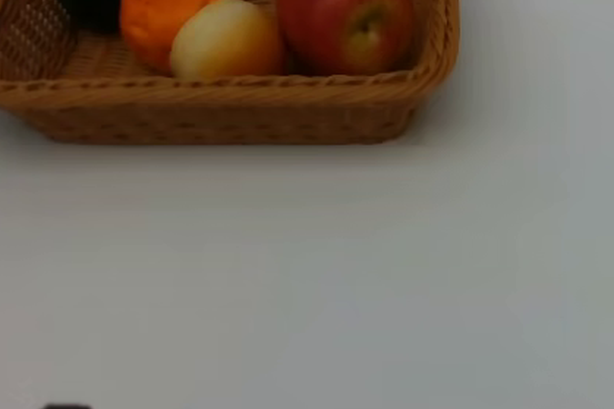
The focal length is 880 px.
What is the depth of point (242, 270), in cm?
49.4
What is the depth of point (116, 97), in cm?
49.5
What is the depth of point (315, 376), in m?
0.44
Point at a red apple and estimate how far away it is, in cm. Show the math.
Location: (349, 10)
Opposite edges: (277, 11), (413, 11)
Size in the image = 413 − 277 = 136 px
True size ≈ 8.4 cm
Depth = focal length × true size ÷ size in the image = 880 × 8.4 ÷ 136 = 54.4 cm
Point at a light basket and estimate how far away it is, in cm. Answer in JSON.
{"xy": [241, 106], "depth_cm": 50.0}
